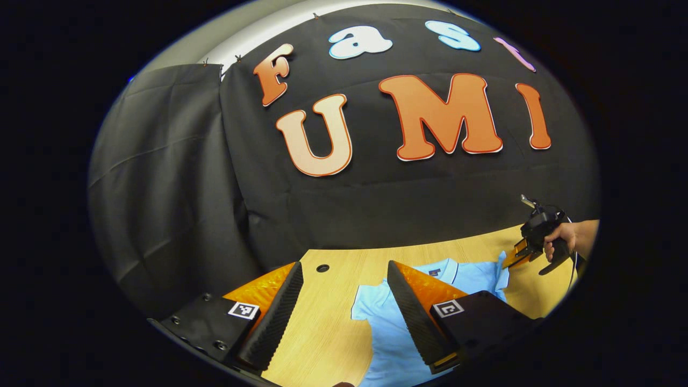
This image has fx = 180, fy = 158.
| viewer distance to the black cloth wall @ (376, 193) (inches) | 22.8 |
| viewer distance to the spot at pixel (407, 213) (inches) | 22.6 |
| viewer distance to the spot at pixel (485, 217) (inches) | 18.6 |
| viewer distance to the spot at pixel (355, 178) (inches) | 22.7 |
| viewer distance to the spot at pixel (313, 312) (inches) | 15.4 |
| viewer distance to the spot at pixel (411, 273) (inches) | 4.7 |
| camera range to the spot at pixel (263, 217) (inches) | 28.1 |
